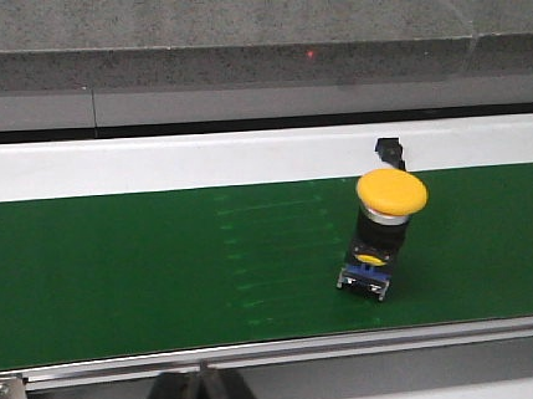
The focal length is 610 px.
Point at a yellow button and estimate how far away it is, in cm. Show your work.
Location: (390, 192)
Endpoints: (357, 192), (426, 192)
Span in the image = 426 − 357 = 69 px
Physical span ≈ 3.8 cm
Distance = focal length × physical span / span in the image = 610 × 3.8 / 69 = 33.6 cm
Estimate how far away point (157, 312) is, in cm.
37.2
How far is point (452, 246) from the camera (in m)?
0.417
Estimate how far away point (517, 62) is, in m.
0.622
